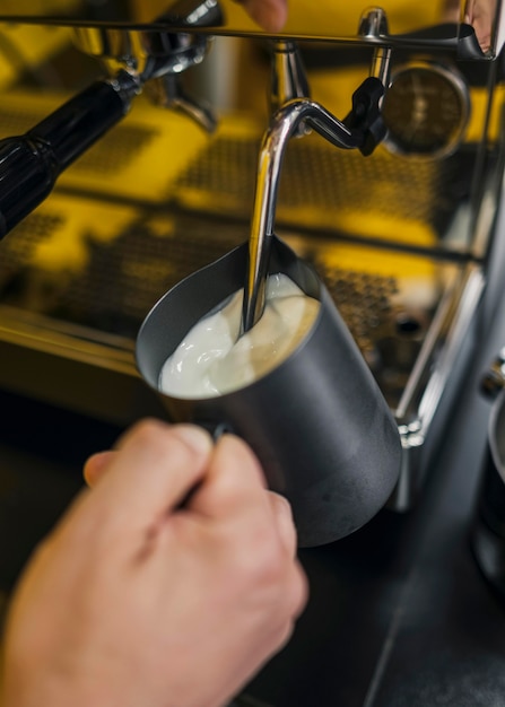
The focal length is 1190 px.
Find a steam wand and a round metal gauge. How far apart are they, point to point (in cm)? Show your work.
Steam wand: at (270, 167), depth: about 53.2 cm
Round metal gauge: at (426, 110), depth: about 75.9 cm
Gap in the image plane: about 12.6 cm
Depth gap = 75.9 - 53.2 = 22.7 cm
Total distance = sqrt(gap in the image plane^2 + depth gap^2) = sqrt(12.6^2 + 22.7^2) = 26.0 cm
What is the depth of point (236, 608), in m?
0.482
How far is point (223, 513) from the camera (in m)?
0.481
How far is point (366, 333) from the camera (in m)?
0.790
